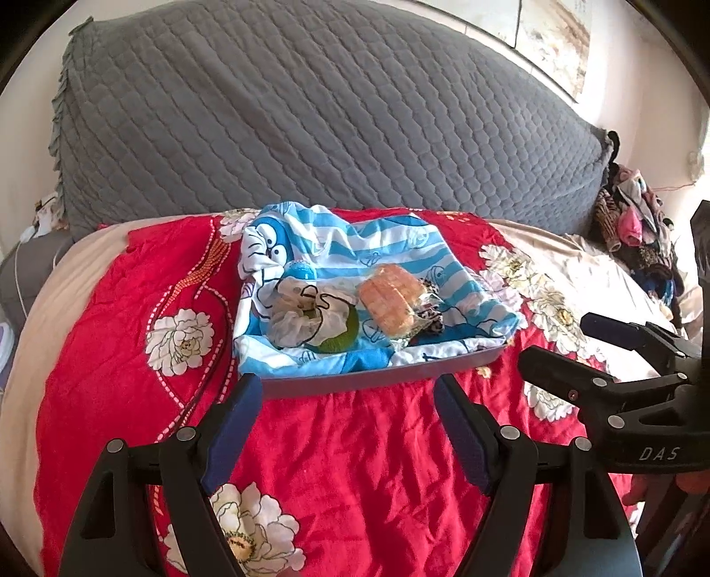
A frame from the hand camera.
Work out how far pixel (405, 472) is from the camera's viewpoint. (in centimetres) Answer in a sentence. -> From the lens, pixel (405, 472) is about 21.2cm away.
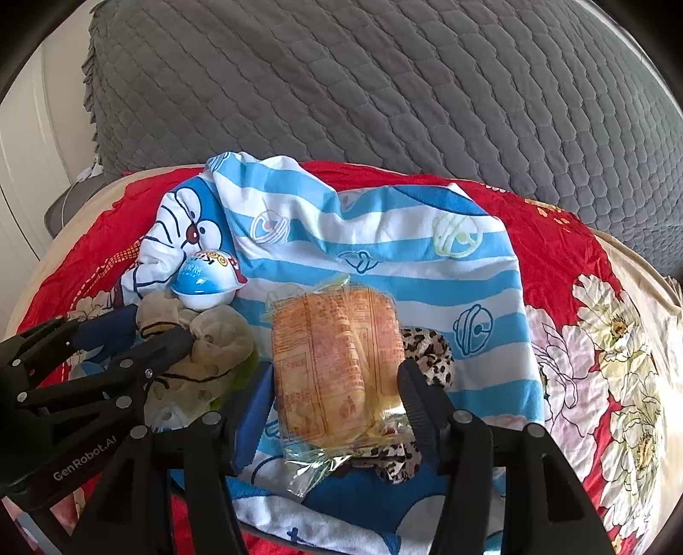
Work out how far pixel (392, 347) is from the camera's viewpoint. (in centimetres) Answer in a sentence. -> From the lens, pixel (392, 347) is about 11.9cm away.
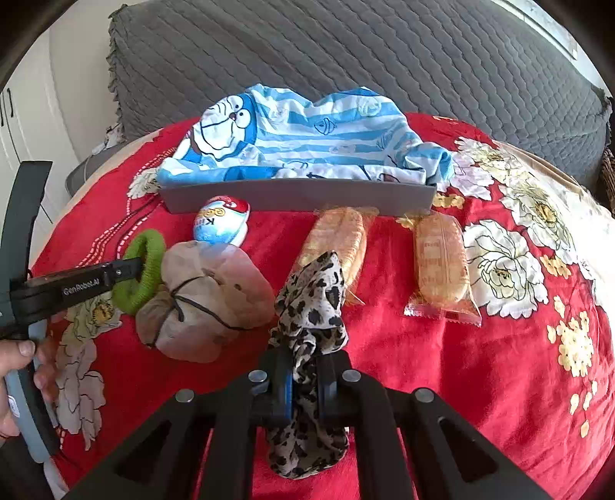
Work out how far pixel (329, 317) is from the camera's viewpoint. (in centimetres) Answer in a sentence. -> From the lens, pixel (329, 317) is about 8.9cm away.
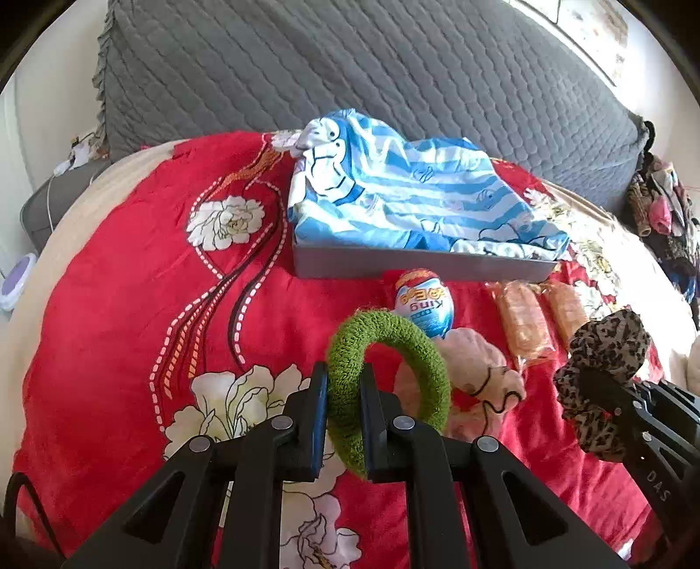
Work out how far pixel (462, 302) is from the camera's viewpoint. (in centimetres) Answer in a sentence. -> From the lens, pixel (462, 302) is about 23.8cm away.
